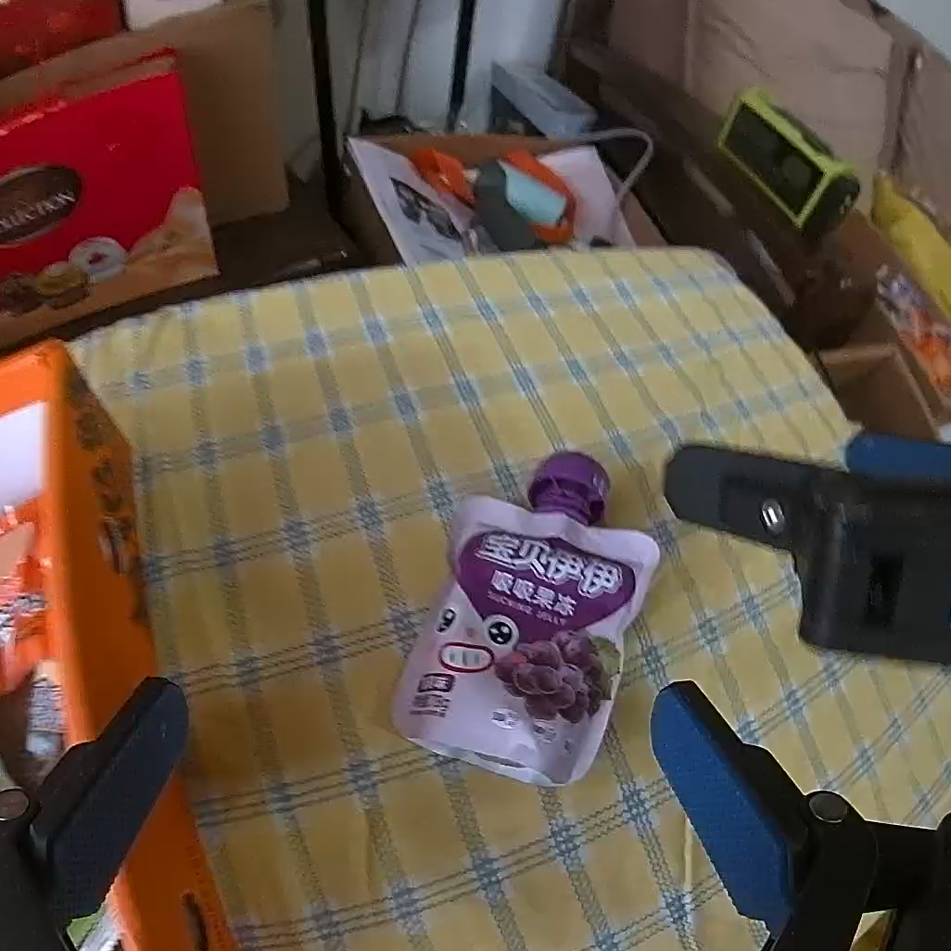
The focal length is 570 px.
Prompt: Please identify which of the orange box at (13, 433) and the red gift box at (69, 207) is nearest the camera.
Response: orange box

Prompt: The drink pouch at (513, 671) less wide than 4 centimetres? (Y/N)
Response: N

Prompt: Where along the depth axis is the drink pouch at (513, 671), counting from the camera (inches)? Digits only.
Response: 6.8

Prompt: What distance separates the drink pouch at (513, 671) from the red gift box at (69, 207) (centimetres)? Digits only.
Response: 50.5

